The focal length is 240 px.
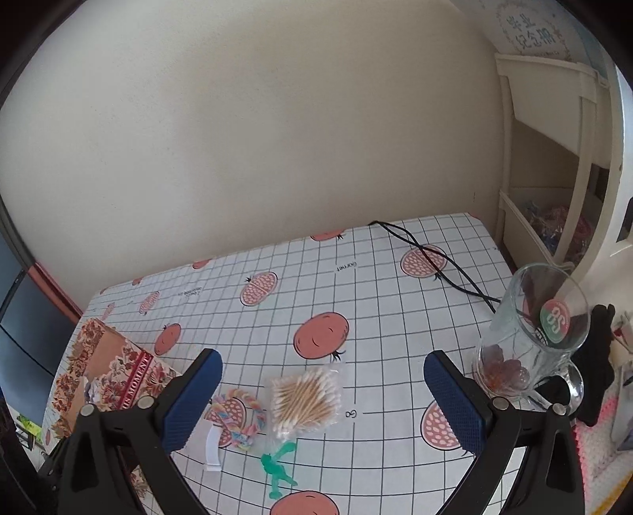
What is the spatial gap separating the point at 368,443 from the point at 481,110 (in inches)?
19.80

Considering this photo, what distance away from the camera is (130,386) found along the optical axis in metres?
0.21

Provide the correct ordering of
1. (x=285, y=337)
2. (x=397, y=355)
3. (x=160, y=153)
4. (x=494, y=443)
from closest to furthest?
(x=494, y=443) < (x=397, y=355) < (x=285, y=337) < (x=160, y=153)

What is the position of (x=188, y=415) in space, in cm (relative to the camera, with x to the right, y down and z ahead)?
(-5.0, 5.2, 6.9)

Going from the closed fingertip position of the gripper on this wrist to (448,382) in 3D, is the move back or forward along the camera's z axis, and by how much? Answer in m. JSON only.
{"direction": "back", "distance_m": 0.049}

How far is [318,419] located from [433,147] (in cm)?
43.1

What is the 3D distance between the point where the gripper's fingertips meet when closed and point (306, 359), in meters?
0.16

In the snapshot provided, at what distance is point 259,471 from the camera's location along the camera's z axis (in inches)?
7.69

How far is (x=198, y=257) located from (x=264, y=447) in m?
0.52

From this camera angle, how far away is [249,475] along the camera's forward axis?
193 mm

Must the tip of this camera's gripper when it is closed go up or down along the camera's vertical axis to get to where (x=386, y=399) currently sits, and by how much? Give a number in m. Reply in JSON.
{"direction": "down", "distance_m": 0.091}

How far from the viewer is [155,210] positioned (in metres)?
0.48

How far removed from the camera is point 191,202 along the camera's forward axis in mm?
463

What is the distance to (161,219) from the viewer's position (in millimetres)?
499

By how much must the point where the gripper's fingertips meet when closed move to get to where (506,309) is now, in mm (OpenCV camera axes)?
(140, -11, 15)

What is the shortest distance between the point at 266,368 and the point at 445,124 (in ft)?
1.51

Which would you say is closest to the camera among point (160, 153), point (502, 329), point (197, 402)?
point (197, 402)

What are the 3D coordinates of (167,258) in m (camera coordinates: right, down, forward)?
(-0.450, -0.053, 0.599)

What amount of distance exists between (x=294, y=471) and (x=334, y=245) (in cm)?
33.4

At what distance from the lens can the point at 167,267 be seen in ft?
2.06

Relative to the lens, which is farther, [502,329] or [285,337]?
[285,337]

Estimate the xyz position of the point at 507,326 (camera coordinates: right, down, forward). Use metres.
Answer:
(0.141, 0.038, 0.140)

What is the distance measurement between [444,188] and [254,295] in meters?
0.39

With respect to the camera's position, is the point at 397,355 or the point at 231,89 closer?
the point at 397,355

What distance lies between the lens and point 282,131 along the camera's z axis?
0.35 meters

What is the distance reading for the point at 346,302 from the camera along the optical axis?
0.32 metres

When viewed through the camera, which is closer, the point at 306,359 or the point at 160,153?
the point at 306,359
